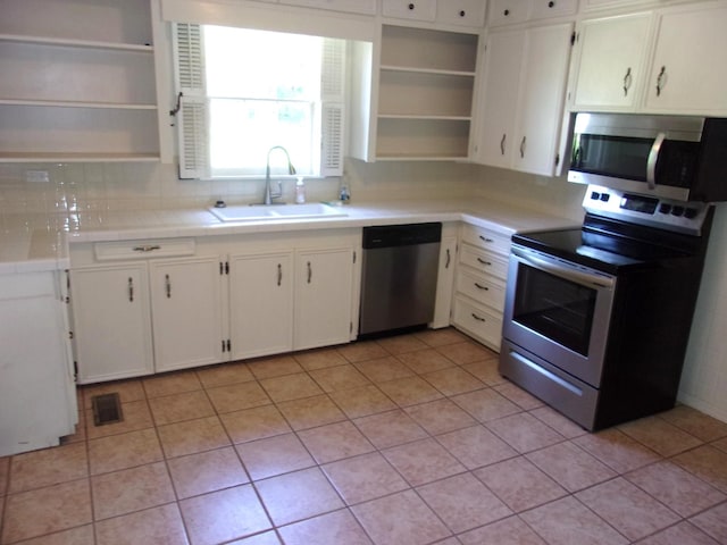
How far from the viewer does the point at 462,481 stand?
8.25ft

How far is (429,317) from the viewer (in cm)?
411

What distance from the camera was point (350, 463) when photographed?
8.57 feet

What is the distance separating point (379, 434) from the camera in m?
2.86

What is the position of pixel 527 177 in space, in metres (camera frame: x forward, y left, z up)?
(4.21, -1.21, 0.70)

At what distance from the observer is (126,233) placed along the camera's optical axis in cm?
299

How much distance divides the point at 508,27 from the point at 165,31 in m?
2.18

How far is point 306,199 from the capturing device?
4.08 metres

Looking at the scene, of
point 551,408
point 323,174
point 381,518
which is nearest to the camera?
point 381,518

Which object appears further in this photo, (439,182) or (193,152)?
(439,182)

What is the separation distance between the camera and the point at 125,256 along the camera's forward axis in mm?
3047

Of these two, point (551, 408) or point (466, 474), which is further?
point (551, 408)

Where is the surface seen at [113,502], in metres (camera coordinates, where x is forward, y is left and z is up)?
(2.30, 1.01, -0.92)

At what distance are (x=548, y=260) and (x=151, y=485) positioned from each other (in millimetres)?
2218

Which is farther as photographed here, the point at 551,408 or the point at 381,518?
the point at 551,408

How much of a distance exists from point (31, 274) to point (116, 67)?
1.54 m

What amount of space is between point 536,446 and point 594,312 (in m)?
0.72

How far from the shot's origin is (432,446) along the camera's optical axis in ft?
9.09

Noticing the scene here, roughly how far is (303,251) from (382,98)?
141 cm

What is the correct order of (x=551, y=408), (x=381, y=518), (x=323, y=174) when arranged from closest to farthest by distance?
(x=381, y=518) < (x=551, y=408) < (x=323, y=174)

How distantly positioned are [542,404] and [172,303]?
2.16m

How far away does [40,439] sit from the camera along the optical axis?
260 cm

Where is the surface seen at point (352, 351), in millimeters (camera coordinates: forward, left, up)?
(3793, 72, -523)
